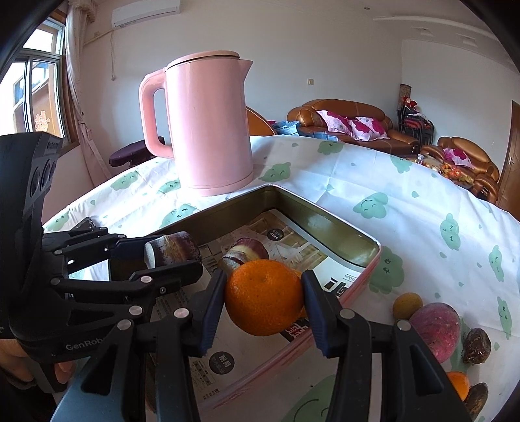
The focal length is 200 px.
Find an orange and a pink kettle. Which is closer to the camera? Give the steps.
Orange: at (264, 292), depth ≈ 9.8 cm
Pink kettle: at (210, 150), depth ≈ 27.6 cm
Depths: 9.8 < 27.6
Closer: orange
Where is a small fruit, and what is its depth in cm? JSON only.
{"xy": [409, 302], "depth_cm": 12.3}
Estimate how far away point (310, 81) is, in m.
2.22
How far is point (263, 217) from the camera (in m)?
0.25
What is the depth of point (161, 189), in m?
0.34
